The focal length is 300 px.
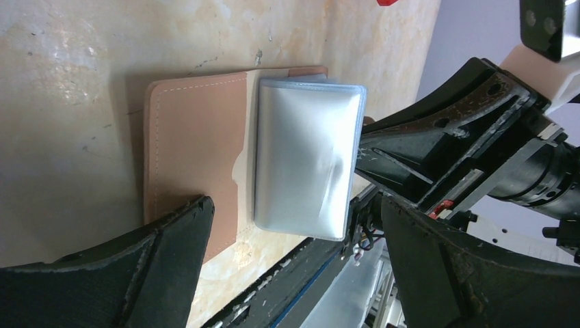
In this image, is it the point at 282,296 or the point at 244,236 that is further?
the point at 282,296

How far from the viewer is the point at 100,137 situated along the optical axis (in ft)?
0.331

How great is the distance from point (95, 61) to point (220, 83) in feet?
0.174

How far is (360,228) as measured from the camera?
472mm

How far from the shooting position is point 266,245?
231mm

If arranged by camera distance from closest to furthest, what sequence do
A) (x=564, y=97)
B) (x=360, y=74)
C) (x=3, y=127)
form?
1. (x=3, y=127)
2. (x=564, y=97)
3. (x=360, y=74)

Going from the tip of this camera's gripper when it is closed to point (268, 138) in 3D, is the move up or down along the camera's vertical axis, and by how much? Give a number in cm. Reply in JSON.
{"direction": "up", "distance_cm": 3.4}

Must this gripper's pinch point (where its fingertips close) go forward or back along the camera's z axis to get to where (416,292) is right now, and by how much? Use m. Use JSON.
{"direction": "back", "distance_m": 0.043}

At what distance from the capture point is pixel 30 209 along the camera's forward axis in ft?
0.292

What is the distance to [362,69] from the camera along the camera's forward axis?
30.9 cm

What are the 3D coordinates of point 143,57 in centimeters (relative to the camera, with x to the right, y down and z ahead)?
(-5.5, -3.9, 10.6)

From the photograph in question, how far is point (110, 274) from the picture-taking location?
0.223 feet

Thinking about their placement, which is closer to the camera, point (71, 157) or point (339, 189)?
point (71, 157)

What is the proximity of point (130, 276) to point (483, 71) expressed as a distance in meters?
0.213

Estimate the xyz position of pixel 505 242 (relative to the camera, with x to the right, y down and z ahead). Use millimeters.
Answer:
(290, 108, 403)

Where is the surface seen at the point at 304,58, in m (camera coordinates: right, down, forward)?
(0.006, -0.072, 0.202)

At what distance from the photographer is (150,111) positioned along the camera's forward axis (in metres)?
0.108

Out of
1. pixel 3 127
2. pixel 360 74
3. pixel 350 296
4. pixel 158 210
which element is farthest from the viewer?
pixel 350 296

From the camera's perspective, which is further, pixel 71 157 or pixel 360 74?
pixel 360 74

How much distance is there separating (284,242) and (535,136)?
0.631ft

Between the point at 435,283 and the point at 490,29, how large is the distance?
2.403 ft

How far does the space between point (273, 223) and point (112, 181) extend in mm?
107

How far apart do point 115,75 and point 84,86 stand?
11mm

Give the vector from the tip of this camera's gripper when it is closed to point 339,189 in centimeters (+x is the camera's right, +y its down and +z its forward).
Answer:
(2.8, -0.3, 3.4)

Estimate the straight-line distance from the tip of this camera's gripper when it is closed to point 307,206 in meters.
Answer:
0.042

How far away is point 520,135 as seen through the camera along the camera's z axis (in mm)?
172

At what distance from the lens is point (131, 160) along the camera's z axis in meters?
0.114
